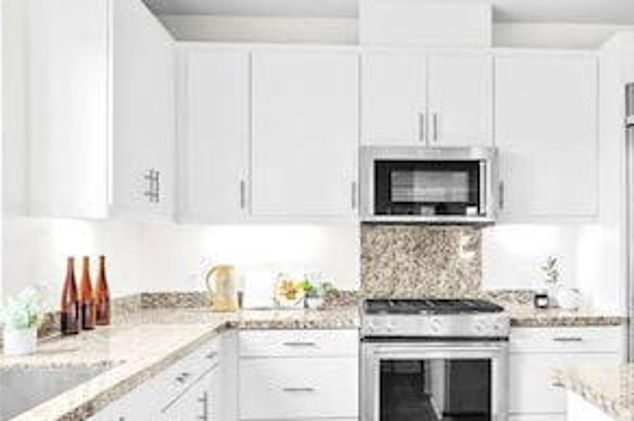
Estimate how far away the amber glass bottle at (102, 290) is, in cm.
325.8
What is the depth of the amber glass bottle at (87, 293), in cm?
309.8
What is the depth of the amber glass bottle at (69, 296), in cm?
295.8
